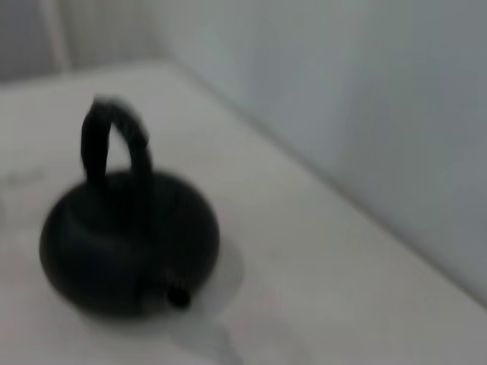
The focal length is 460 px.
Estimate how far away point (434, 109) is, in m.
0.378
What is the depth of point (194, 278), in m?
0.337
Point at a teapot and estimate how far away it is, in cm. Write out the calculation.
Pixel: (130, 243)
Edges: (66, 193), (218, 251)
Apparent size = √((218 - 66)² + (251 - 193)²) = 163 px
Real size ≈ 12.0 cm
Depth = focal length · real size / apparent size = 460 · 12.0 / 163 = 33.9 cm
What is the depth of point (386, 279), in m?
0.396
